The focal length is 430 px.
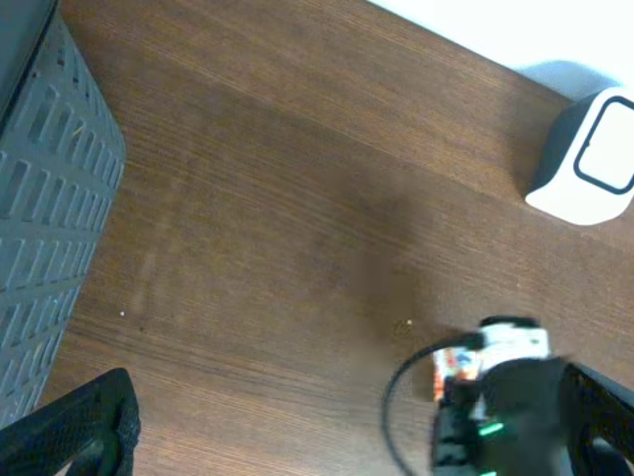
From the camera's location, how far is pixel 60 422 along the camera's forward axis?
0.075 m

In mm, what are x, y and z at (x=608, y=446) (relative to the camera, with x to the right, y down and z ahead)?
(54, 39, 75)

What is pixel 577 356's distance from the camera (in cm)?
46.8

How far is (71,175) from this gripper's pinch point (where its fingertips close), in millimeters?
242

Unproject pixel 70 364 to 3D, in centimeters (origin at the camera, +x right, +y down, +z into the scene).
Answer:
(-22.0, 11.3, 40.0)

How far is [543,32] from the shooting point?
16.10 inches

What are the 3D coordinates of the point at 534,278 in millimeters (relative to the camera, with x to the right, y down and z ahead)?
(246, 46, 467)

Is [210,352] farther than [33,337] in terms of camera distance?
Yes

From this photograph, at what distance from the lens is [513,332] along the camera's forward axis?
1.048ft

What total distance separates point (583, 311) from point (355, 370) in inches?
10.88

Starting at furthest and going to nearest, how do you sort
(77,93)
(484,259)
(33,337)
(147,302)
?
(484,259) > (147,302) > (33,337) > (77,93)

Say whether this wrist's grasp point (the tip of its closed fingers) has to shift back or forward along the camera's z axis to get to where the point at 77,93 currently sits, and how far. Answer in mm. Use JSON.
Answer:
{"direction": "forward", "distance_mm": 143}

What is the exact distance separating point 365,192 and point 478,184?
131 mm

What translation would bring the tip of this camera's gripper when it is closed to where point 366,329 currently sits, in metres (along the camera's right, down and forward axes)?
(0.045, 0.060, 0.343)

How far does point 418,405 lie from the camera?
440 millimetres

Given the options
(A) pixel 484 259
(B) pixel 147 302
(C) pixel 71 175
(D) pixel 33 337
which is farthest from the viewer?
(A) pixel 484 259

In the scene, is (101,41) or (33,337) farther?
(101,41)

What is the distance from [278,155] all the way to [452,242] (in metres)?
0.206

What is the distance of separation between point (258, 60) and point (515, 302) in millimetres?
378

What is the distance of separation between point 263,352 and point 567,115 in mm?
408

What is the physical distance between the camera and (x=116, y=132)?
14.20 inches

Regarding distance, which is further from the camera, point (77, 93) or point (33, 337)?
point (33, 337)

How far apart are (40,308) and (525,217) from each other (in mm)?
458

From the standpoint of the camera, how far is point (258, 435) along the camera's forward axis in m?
0.417

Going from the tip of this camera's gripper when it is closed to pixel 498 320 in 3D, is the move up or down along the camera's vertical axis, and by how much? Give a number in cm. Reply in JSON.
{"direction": "down", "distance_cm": 3.2}

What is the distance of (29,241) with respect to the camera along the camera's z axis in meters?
0.236

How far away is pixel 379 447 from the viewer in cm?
43.2
